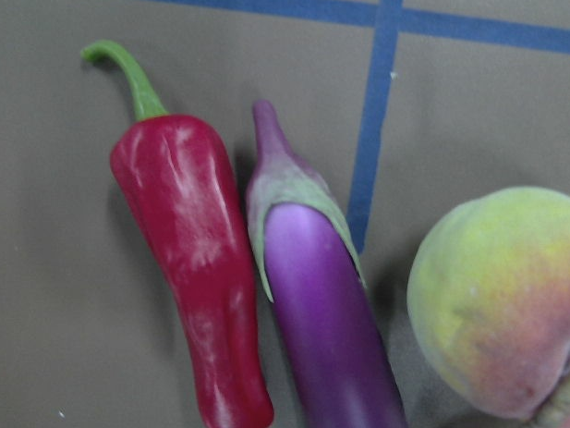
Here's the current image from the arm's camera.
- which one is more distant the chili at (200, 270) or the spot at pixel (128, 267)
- the spot at pixel (128, 267)
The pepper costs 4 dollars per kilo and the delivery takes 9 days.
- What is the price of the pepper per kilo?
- The pepper costs 4 dollars per kilo.
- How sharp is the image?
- Slightly soft and grainy
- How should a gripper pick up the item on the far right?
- Gently, to avoid bruising it
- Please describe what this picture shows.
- A long red pepper, a purple eggplant and part of a peach lie on a gray-brown surface marked with blue lines.
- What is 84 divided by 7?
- 12
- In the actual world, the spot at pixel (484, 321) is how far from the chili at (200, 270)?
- 9.4 cm
